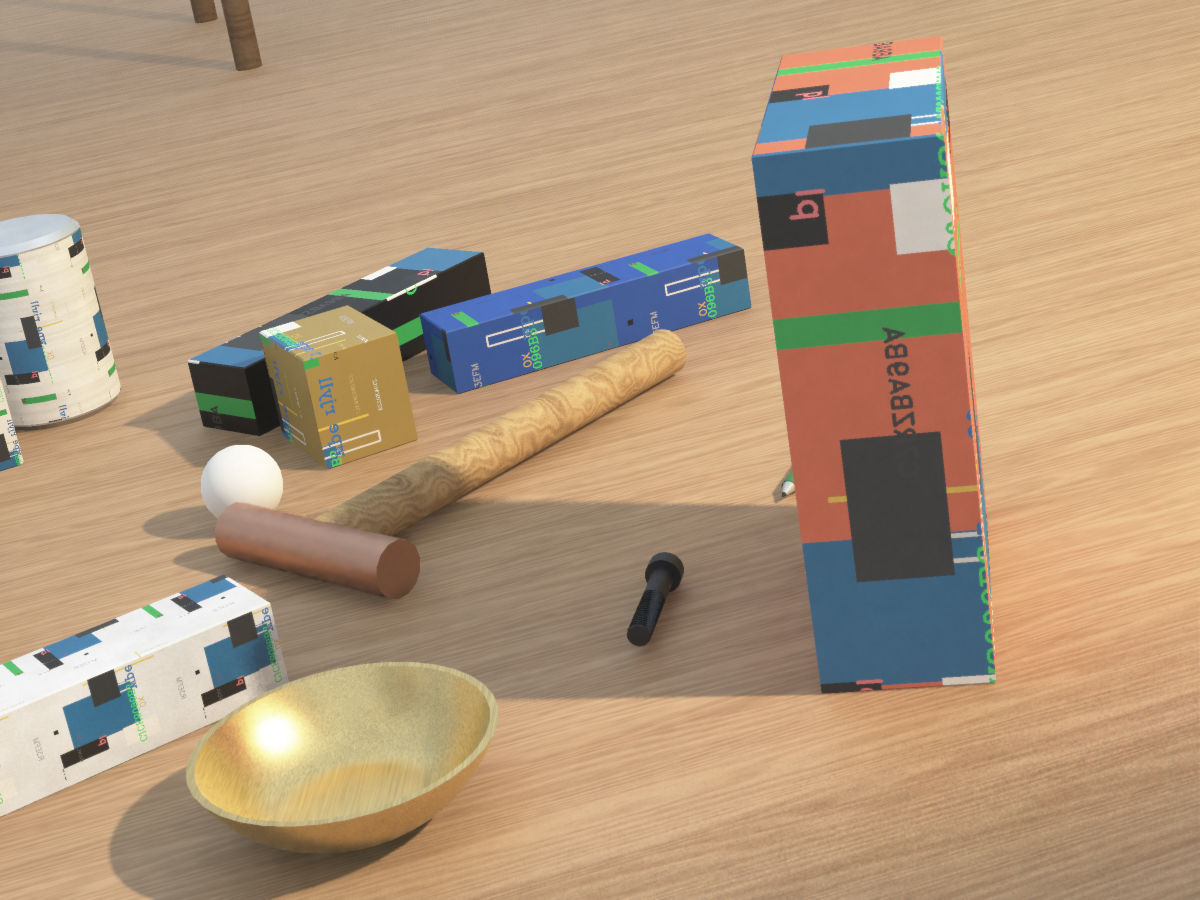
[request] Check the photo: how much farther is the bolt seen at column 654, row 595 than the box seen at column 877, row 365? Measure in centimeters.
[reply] ~12.8 cm
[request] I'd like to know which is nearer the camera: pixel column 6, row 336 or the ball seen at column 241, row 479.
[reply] the ball seen at column 241, row 479
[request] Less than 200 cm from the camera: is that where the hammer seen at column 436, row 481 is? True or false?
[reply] true
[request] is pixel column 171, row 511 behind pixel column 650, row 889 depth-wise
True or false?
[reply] true
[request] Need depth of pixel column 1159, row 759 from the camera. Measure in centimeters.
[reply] ~70.7 cm
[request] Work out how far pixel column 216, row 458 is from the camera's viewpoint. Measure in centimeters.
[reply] ~101.1 cm
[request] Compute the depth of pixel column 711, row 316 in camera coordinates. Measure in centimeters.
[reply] ~120.4 cm
